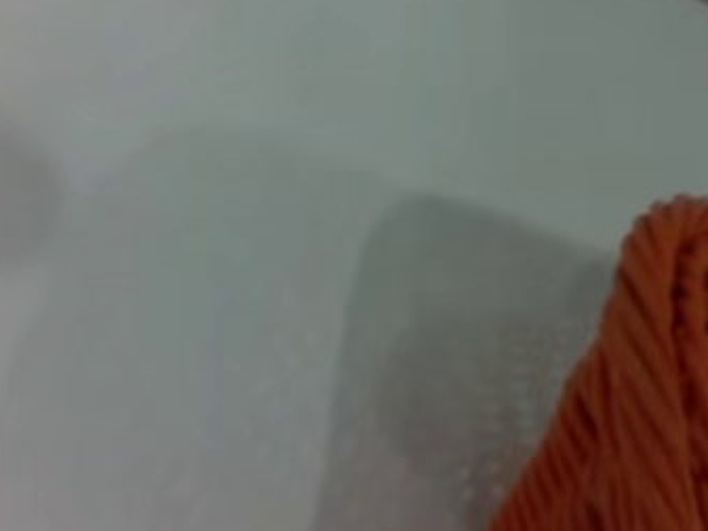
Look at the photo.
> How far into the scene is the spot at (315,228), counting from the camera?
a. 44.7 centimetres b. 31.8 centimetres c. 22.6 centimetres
b. 31.8 centimetres
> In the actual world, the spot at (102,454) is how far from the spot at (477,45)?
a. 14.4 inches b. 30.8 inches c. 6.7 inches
c. 6.7 inches
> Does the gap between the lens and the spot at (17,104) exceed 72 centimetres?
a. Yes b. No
b. No
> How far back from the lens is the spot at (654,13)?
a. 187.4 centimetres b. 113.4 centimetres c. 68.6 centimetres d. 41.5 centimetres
d. 41.5 centimetres
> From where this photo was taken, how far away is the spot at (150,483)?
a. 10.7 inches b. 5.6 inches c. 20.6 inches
a. 10.7 inches
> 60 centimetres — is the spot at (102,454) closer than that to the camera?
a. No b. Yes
b. Yes
